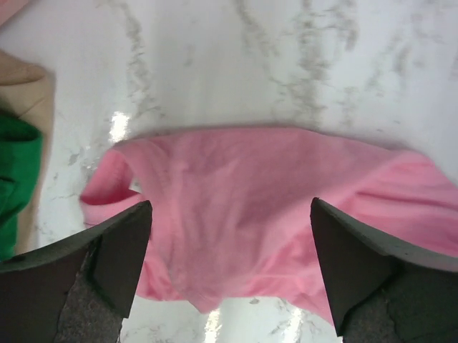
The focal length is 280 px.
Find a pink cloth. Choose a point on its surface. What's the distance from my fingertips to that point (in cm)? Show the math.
Where the fingertips would meet: at (229, 207), depth ≈ 14.9 cm
Pink cloth: at (231, 192), depth ≈ 24.5 cm
Forward = object depth - fingertip depth = 24.5 - 14.9 = 9.6 cm
Right of the fingertips ≈ 0.0 cm
Down from the fingertips ≈ -0.1 cm
Total distance = √(forward² + right² + down²) = √(9.6² + 0.0² + (-0.1)²) = 9.6 cm
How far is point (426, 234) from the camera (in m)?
0.351
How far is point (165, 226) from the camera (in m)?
0.228
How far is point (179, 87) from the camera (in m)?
0.247
